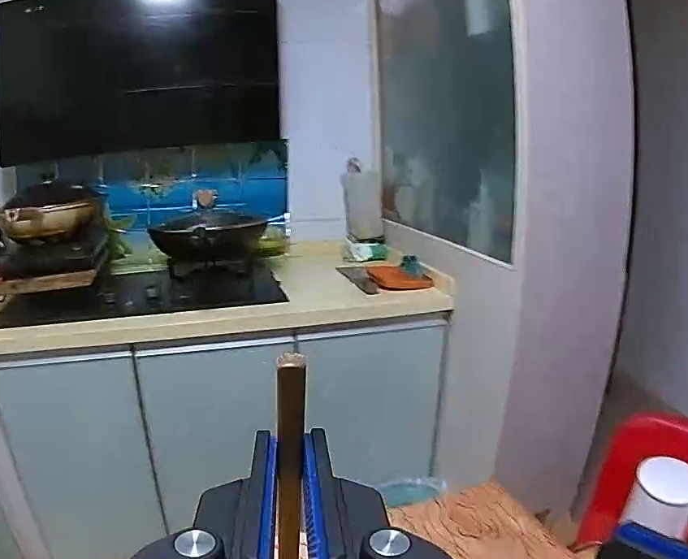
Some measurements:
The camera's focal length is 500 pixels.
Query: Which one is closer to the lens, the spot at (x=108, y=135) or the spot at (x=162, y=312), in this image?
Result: spot at (x=162, y=312)
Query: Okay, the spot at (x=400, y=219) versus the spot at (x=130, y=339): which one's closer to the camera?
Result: spot at (x=130, y=339)
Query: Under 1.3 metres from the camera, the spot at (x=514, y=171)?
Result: yes
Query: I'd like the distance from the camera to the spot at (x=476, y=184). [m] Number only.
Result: 1.081
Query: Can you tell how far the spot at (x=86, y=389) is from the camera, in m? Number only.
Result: 0.994
